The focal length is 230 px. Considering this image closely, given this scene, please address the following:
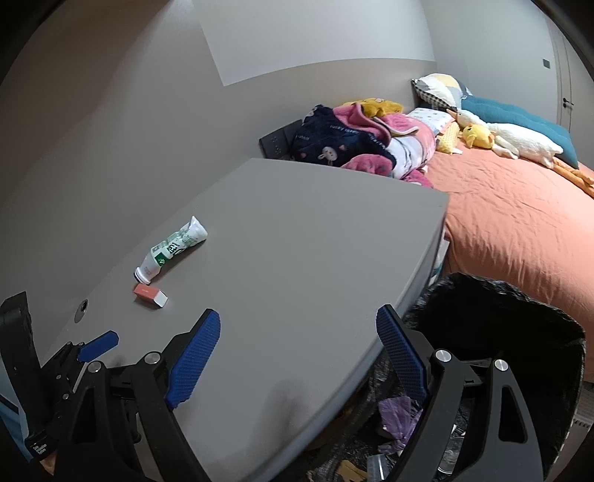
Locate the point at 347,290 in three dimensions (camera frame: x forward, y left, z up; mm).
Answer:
(225, -50, -41)

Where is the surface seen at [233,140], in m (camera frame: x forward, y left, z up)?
(0.525, 0.168, 0.286)

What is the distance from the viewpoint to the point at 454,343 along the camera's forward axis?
1.105ft

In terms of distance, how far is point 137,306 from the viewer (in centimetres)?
28.9

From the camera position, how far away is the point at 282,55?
0.49 meters

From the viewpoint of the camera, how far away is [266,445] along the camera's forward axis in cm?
13.4

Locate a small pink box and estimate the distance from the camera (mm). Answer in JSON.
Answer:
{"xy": [150, 294], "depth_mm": 269}

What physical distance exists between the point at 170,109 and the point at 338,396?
0.58 metres

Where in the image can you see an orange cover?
[520, 222]

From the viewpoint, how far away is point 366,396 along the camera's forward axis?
8.68 inches

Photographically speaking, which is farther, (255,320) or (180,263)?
(180,263)

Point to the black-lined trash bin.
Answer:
(501, 326)

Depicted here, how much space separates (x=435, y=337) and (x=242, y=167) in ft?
1.93

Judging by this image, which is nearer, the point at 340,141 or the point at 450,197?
the point at 340,141

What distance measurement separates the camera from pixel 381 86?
90.2 cm

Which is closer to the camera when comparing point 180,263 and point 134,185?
point 180,263

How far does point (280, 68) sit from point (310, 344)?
70.3cm

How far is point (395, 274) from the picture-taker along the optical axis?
222 millimetres

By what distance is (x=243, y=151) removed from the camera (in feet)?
1.84

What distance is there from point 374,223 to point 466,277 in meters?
0.17

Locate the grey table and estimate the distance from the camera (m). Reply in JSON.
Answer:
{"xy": [297, 241], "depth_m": 0.295}
